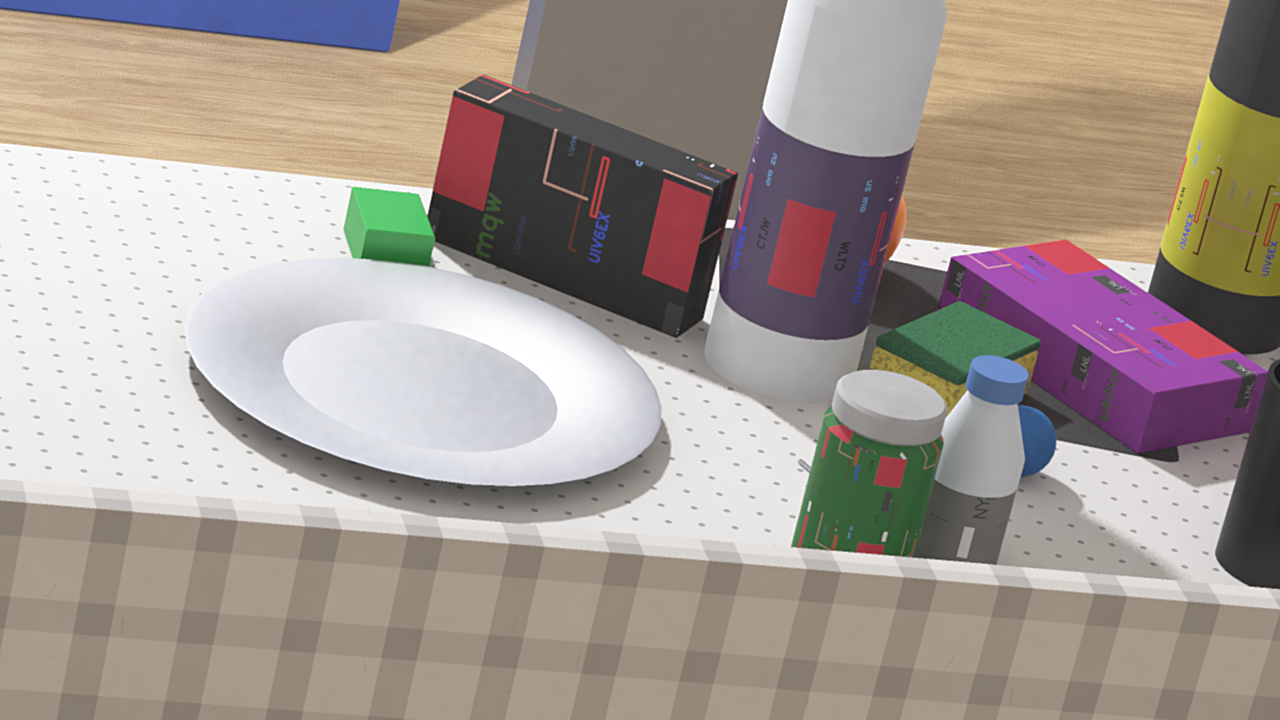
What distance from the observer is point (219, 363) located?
2.719 metres

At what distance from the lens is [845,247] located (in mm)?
2820

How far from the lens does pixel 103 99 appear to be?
15.824ft

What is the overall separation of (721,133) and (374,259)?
1.868m

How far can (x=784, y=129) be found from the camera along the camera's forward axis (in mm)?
2803

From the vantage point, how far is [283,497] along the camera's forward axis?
2.624m

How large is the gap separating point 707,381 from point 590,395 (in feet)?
0.319

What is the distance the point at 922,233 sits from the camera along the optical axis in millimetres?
4952

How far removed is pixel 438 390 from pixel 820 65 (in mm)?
276

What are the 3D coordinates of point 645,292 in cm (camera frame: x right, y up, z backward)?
(0.3, 3.9, -290.2)

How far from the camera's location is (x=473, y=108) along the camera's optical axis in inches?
114.71

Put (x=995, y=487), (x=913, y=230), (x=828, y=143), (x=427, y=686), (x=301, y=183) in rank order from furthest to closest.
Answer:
(x=913, y=230) > (x=301, y=183) > (x=828, y=143) > (x=995, y=487) > (x=427, y=686)

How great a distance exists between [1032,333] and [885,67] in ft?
0.807

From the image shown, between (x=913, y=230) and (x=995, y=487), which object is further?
(x=913, y=230)

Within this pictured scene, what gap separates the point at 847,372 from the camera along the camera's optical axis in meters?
2.871

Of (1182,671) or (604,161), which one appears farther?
(604,161)

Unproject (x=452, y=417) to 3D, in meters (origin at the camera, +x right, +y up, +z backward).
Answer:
(-0.102, -0.031, -2.741)

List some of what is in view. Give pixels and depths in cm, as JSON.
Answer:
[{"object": "box", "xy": [1111, 346], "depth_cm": 292.2}]
